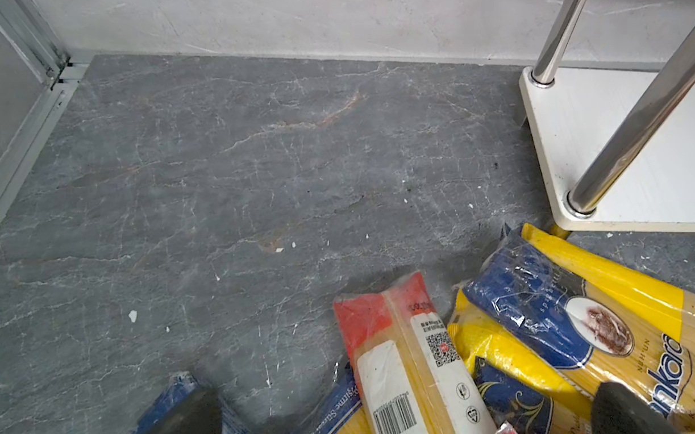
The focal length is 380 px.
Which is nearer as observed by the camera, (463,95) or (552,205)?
(552,205)

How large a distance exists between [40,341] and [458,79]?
50.2 centimetres

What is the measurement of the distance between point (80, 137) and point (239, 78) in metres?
0.181

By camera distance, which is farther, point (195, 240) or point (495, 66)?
point (495, 66)

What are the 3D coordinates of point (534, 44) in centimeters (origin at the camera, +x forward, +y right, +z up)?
(51.6, 27.7, 23.9)

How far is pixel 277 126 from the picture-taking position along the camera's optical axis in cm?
47.1

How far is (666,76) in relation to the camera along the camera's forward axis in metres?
0.205

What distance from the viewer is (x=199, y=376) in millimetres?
344

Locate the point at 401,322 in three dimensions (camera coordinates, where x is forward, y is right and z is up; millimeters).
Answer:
(305, 45, -77)

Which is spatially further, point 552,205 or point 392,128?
point 392,128

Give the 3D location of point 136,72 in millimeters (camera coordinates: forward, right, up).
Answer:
(526, -261, 173)

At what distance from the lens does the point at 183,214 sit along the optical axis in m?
0.420

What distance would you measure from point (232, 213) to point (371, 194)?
14.4 cm

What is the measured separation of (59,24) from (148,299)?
0.393 meters

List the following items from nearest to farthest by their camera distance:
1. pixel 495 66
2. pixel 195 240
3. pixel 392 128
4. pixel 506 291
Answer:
pixel 506 291
pixel 195 240
pixel 392 128
pixel 495 66

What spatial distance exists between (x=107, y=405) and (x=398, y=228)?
0.274 metres

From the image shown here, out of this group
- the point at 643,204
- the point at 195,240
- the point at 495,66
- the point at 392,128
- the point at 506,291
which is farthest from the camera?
the point at 495,66

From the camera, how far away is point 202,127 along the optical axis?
0.476 m

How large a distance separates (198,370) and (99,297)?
11.5 cm

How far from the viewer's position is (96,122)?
0.486 meters

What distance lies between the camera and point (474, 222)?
15.50 inches

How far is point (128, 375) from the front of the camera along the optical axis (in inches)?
13.76

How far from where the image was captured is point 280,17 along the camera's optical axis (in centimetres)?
51.2
